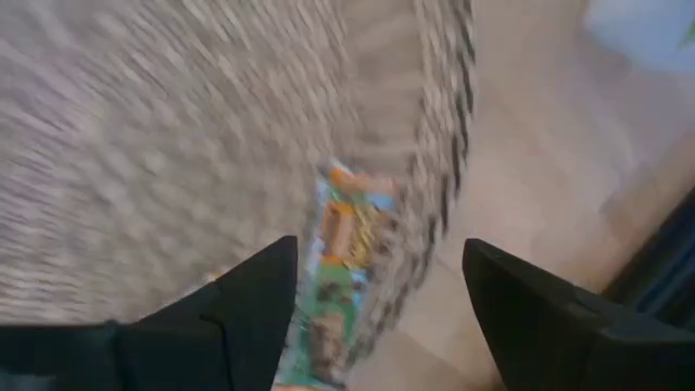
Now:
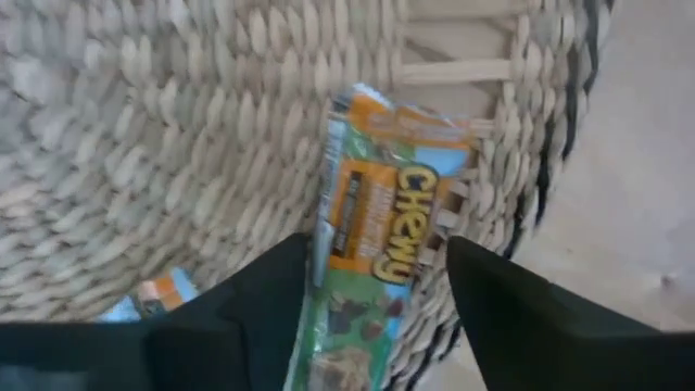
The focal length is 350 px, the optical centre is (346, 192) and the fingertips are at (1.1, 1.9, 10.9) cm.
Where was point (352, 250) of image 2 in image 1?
[334, 251]
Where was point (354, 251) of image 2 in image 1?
[335, 251]
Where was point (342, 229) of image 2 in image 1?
[328, 240]
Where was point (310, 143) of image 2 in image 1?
[305, 194]
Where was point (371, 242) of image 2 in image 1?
[345, 246]
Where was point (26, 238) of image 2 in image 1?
[141, 252]
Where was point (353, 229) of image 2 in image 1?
[335, 239]
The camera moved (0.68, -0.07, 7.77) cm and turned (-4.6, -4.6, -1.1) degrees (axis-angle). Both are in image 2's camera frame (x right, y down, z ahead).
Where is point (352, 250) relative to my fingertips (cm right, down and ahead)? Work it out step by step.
Same point in image 1: (334, 251)
Lens distortion: small
With the camera's turn undone = (334, 251) rotated by (4.6, 4.6, 1.1) degrees = (361, 222)
Disparity in y = 222 − 250 = -28 px
Pixels from centre = 222 − 192 = 30 px
Depth = (focal length × move down − pixels from centre × move ahead) ÷ disparity = (350 × (-0.07) − 30 × 7.77) ÷ (-28) = (-24.5 − 233.1) ÷ (-28) = -257.6 ÷ (-28) = 9.2 cm
Right of the camera = (x − centre x) × depth ÷ focal length = (352 − 346) × 9.2 ÷ 350 = 0.2 cm
Down from the camera = (y − centre y) × depth ÷ focal length = (250 − 192) × 9.2 ÷ 350 = 1.5 cm
Offset = (right, down, depth) − fingertips = (0.2, 1.5, 9.2) − (1.1, 1.9, 10.9) = (-0.9, -0.4, -1.7) cm
Between the fingers? yes
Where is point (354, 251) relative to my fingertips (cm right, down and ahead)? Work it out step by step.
Same point in image 1: (335, 251)
Lens distortion: small
With the camera's turn undone = (335, 251) rotated by (4.6, 4.6, 1.1) degrees = (362, 222)
Disparity in y = 222 − 251 = -29 px
Pixels from centre = 222 − 192 = 30 px
Depth = (focal length × move down − pixels from centre × move ahead) ÷ disparity = (350 × (-0.07) − 30 × 7.77) ÷ (-29) = (-24.5 − 233.1) ÷ (-29) = -257.6 ÷ (-29) = 8.9 cm
Right of the camera = (x − centre x) × depth ÷ focal length = (354 − 346) × 8.9 ÷ 350 = 0.2 cm
Down from the camera = (y − centre y) × depth ÷ focal length = (251 − 192) × 8.9 ÷ 350 = 1.5 cm
Offset = (right, down, depth) − fingertips = (0.2, 1.5, 8.9) − (1.1, 1.9, 10.9) = (-0.9, -0.4, -2.0) cm
Between the fingers? maybe
